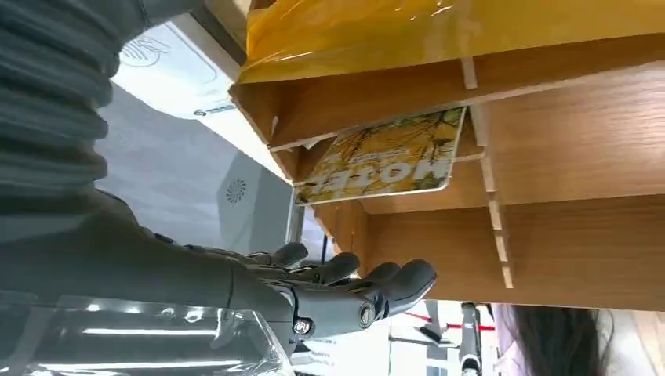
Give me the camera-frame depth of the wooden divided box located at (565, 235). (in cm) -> Maybe 19.2 centimeters.
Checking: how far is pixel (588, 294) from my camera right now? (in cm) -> It's roughly 17.8 centimeters from the lens.
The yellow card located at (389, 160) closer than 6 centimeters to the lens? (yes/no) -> No.
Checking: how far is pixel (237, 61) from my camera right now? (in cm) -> Around 19.7 centimeters.
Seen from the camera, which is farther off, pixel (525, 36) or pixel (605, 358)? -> Pixel (605, 358), I'd say.
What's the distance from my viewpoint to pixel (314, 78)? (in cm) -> Somewhere near 16.7 centimeters.
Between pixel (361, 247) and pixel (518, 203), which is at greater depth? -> Pixel (361, 247), I'd say.
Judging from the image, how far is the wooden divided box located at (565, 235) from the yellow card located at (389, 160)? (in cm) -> Straight line: 14.5 centimeters.
